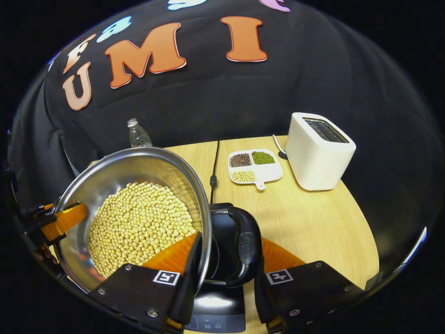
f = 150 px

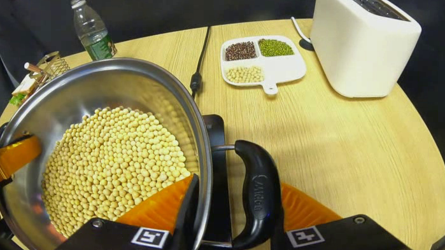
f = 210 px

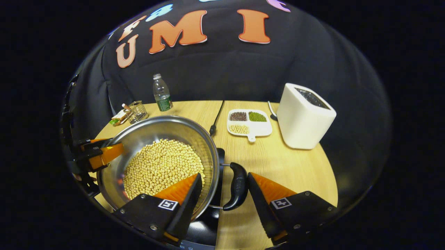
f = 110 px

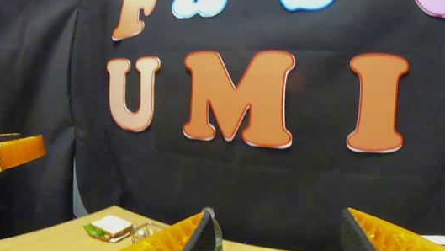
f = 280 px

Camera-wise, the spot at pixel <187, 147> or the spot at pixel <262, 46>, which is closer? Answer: The spot at pixel <262, 46>
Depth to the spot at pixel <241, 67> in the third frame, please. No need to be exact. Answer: 44 cm
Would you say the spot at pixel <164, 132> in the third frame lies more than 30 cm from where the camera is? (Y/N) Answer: N
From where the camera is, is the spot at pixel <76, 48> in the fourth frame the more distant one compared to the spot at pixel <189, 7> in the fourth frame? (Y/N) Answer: Y
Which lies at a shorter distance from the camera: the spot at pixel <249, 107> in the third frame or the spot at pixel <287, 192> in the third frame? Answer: The spot at pixel <287, 192> in the third frame
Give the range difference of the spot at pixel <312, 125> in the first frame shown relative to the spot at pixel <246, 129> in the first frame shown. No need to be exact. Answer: -28 cm
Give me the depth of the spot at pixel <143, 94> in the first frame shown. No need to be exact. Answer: 50 cm
